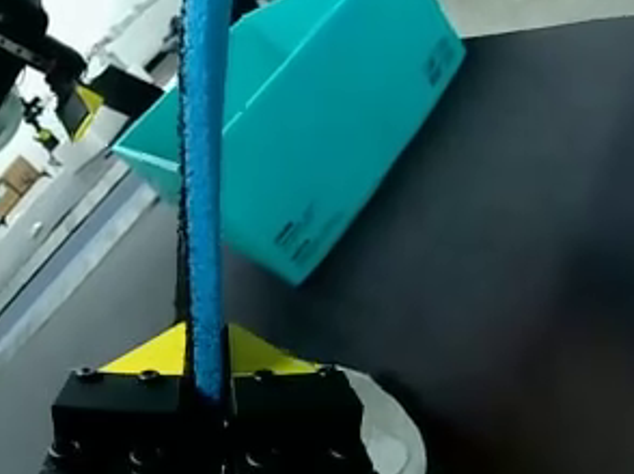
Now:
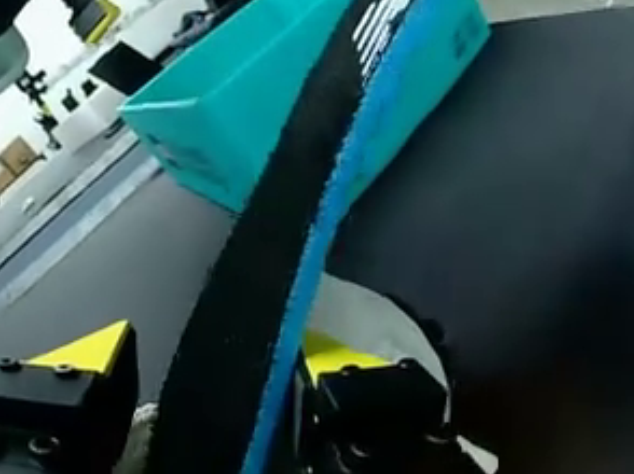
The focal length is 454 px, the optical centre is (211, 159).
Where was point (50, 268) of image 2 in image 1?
[65, 298]
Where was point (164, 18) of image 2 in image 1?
[153, 24]
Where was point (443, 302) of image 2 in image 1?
[418, 339]
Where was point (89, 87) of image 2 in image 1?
hidden
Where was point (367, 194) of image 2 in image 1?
[352, 229]
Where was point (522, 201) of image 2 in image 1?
[492, 239]
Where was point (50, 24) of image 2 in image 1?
hidden
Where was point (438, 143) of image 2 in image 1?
[416, 175]
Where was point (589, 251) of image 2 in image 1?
[550, 290]
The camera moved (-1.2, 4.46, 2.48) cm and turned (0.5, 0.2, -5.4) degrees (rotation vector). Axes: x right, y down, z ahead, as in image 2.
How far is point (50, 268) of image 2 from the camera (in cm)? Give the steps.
In image 1: (65, 298)
Lens distortion: too large to triangulate
Depth ≈ 75.5 cm
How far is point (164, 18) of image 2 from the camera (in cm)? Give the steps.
In image 1: (153, 24)
Lens distortion: small
Without the rotation = (153, 24) rotated by (-0.5, -0.2, 5.4) degrees = (164, 23)
Disparity in y = 23 - 18 = 5 px, too small to triangulate
Depth ≈ 464.4 cm
